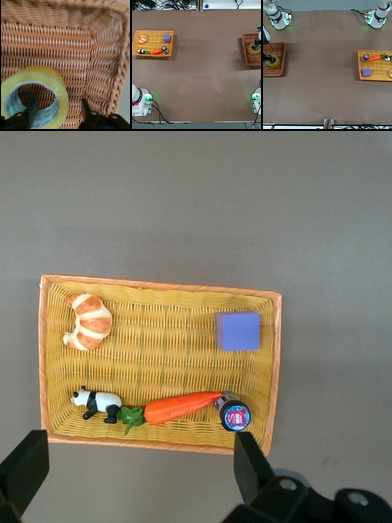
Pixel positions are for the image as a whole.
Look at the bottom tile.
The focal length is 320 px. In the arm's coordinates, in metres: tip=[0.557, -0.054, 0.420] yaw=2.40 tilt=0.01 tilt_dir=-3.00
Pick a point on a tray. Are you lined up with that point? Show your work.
Tray: at (44, 368)
Where the gripper would land: (154, 346)
Gap right in the image ≈ -0.184 m
Gap up in the image ≈ -0.025 m
Image right, in the arm's axes = (cos(yaw), sin(yaw)) = (cos(2.40), sin(2.40)) = (-0.737, 0.675)
Image up, in the arm's axes = (-sin(yaw), cos(yaw)) = (-0.675, -0.737)
Move = gap right × image right + gap up × image up = -0.184 × (-0.737, 0.675) + (-0.025) × (-0.675, -0.737) = (0.152, -0.106) m
Target = tip + move = (0.557, -0.054) + (0.152, -0.106) = (0.709, -0.160) m
Distance to move = √(0.152² + (-0.106)²) = 0.185 m
Lined up (within 0.02 m)? 0.185 ≥ 0.02, so no
